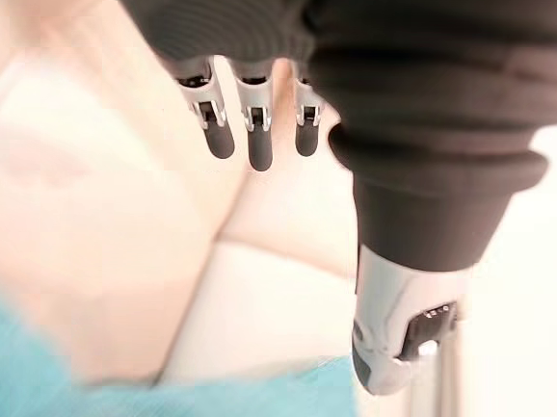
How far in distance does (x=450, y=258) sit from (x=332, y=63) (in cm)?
4.9

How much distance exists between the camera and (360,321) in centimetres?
8.3

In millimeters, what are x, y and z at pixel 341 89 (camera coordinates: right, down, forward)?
(13, -24, 60)

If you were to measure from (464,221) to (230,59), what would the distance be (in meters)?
0.07

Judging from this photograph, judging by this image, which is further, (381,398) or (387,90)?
(381,398)

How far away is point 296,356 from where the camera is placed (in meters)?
0.33

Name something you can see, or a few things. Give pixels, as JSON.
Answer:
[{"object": "teal cushion", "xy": [172, 409]}]

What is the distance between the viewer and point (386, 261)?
67 mm

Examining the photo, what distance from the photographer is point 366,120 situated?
0.198 feet

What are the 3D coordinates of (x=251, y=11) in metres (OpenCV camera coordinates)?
(-0.006, -0.040, 0.063)

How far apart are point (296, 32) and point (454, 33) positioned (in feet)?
0.10

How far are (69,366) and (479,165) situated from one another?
23.2cm

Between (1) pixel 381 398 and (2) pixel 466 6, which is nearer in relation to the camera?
(2) pixel 466 6

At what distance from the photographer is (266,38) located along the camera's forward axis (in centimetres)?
6.8

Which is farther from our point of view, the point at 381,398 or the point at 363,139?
the point at 381,398

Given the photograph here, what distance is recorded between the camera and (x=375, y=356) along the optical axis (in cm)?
8.5

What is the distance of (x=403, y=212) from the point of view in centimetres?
6.3

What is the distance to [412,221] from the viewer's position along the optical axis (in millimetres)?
63
